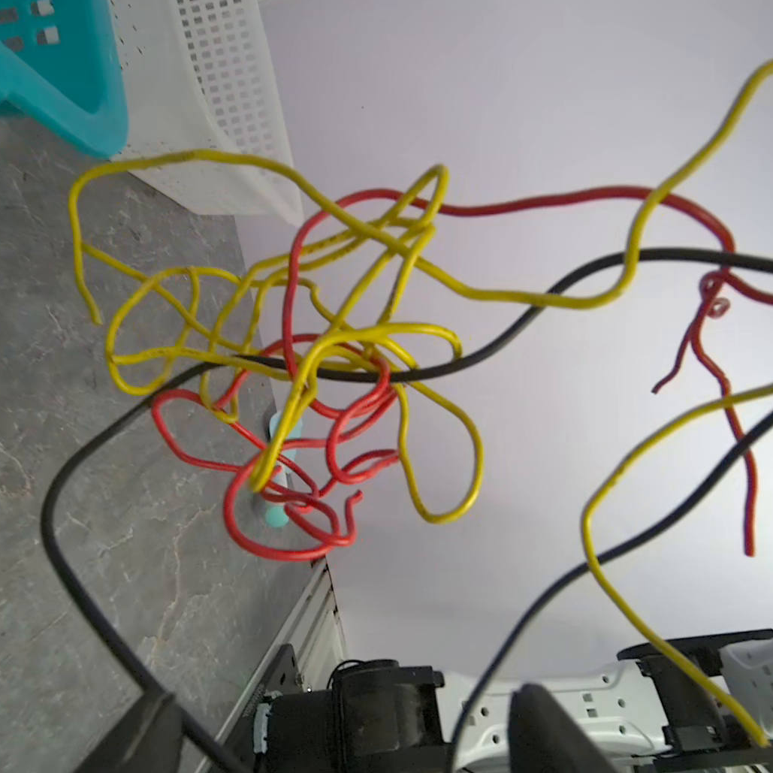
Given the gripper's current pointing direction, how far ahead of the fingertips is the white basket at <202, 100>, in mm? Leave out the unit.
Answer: 275
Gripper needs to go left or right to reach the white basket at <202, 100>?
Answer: left
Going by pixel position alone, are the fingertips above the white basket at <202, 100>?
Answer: no
